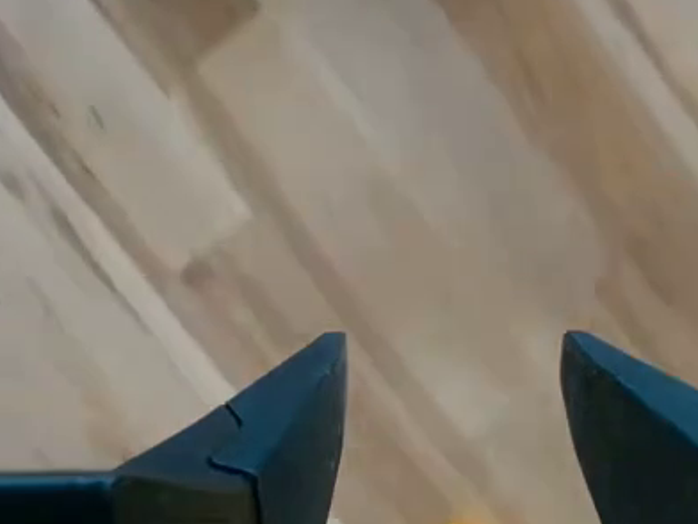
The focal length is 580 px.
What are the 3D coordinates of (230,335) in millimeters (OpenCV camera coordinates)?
(-40, 25, 203)

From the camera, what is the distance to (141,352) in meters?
0.21

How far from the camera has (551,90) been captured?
0.18 meters

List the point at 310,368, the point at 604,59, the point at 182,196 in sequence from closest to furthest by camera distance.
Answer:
1. the point at 310,368
2. the point at 604,59
3. the point at 182,196

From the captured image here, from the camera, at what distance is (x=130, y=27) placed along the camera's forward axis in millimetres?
197

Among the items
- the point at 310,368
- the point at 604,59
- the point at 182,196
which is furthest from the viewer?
the point at 182,196

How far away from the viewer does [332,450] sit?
0.09 metres

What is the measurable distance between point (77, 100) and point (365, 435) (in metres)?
0.15

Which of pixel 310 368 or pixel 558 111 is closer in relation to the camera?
pixel 310 368

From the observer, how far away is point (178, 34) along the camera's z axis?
0.639 feet

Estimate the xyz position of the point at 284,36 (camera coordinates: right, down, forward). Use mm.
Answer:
(-21, -74, 191)

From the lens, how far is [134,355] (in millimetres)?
208

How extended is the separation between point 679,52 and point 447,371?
12.9 centimetres

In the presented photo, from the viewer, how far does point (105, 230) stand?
205mm

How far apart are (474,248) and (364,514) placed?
10.0 centimetres

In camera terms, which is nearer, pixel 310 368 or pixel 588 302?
pixel 310 368

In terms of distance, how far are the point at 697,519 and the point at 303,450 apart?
4.8cm

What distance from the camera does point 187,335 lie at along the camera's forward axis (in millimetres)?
205

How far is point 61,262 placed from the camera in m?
0.21

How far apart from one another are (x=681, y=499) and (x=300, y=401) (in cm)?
4.8

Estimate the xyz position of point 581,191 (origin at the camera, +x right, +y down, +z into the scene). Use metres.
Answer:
(0.076, -0.023, 0.183)

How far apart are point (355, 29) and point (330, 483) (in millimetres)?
146
